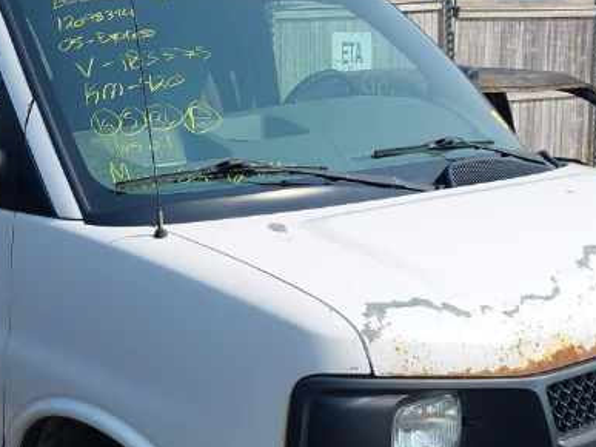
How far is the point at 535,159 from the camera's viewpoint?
3.76 metres

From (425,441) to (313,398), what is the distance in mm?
275

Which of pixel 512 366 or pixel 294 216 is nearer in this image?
pixel 512 366

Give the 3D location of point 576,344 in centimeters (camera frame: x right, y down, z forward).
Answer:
(61, 27, 248)

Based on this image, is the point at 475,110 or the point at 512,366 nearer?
the point at 512,366

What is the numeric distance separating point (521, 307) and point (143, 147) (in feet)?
3.79

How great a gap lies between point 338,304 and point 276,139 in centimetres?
109

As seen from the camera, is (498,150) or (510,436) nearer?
(510,436)

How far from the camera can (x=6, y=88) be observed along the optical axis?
3.06m

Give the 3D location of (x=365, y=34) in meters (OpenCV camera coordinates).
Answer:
(0.24, -0.69, 4.12)

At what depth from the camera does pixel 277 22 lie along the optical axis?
3.88 m

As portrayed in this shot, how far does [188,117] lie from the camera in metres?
3.21

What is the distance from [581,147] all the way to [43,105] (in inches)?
488

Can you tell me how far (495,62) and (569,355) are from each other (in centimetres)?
1133

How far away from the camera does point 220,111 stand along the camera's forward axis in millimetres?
3312

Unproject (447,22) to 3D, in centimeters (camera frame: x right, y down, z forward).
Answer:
(163, -222, 1261)

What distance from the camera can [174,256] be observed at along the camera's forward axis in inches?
101

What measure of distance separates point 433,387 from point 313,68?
185cm

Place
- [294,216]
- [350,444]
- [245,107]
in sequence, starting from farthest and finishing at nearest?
1. [245,107]
2. [294,216]
3. [350,444]

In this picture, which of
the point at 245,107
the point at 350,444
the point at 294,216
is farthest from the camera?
the point at 245,107

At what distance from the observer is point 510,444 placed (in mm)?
2374

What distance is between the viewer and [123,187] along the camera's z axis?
2.92m

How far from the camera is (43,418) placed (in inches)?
114
